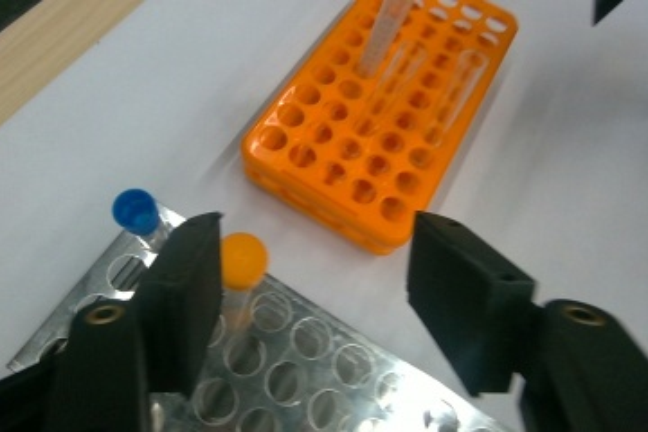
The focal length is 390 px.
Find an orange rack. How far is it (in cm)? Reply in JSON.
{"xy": [353, 139], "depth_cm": 26.3}
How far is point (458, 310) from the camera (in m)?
0.080
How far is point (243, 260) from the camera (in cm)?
14.5
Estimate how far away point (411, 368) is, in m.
0.188
